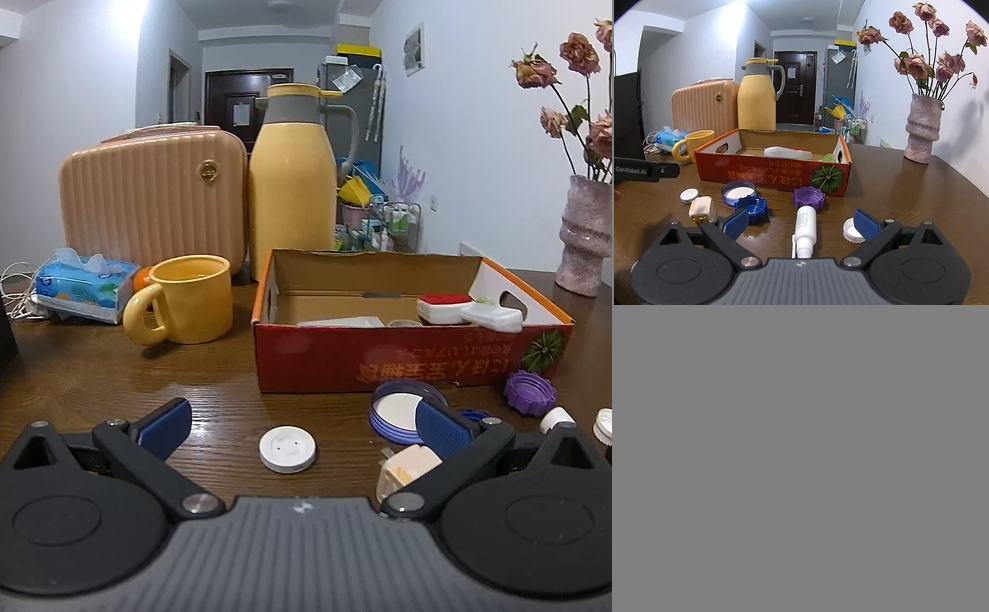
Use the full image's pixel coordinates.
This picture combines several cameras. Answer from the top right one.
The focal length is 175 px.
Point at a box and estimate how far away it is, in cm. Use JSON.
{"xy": [777, 173], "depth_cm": 32.0}
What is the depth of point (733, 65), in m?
2.304
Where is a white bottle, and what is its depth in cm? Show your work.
Position in the image: (806, 226)
Endpoints: (794, 231), (816, 232)
Apparent size = sqrt((816 - 794)**2 + (232 - 231)**2) = 22 px
Actual size ~ 2.8 cm
Depth = focal length * actual size / apparent size = 175 * 2.8 / 22 = 22.3 cm
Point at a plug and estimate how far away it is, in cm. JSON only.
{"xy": [701, 206], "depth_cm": 21.6}
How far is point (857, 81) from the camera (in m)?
2.522
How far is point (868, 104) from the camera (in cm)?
196.0
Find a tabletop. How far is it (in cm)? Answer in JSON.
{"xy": [907, 199], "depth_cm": 32.3}
